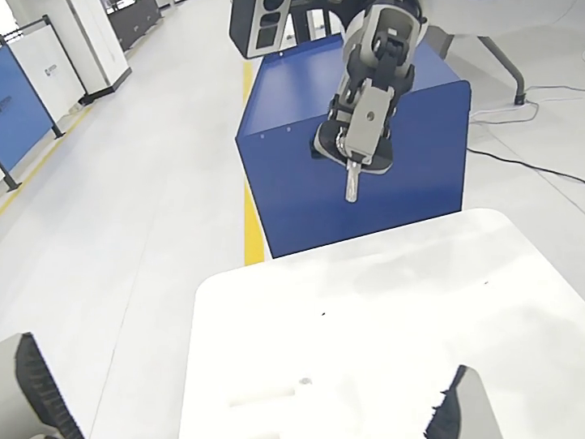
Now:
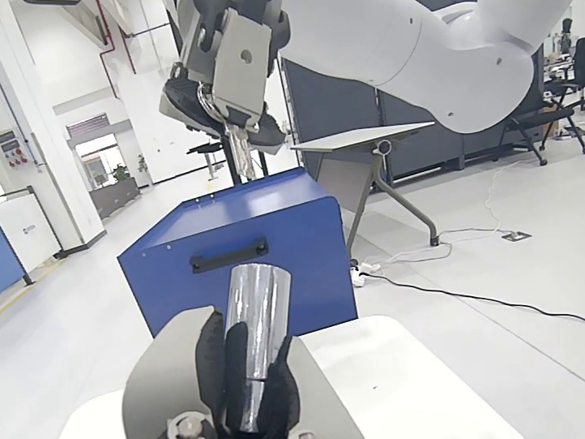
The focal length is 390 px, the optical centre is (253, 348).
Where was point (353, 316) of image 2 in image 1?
[458, 207]
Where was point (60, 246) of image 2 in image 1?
[84, 89]
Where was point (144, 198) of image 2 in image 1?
[167, 23]
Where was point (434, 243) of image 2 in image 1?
[519, 101]
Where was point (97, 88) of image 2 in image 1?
out of view
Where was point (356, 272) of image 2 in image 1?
hidden
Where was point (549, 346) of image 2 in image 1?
out of view
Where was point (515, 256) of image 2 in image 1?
out of view
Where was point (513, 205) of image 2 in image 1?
out of view
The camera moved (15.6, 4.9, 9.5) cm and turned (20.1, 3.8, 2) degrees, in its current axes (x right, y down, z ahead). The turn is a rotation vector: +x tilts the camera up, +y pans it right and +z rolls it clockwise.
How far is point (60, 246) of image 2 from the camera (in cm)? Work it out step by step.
Same point in image 1: (84, 89)
Lens distortion: too large to triangulate
Estimated depth: about 625.5 cm
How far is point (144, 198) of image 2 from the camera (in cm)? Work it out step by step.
Same point in image 1: (167, 23)
Lens distortion: too large to triangulate
Estimated depth: about 712.6 cm
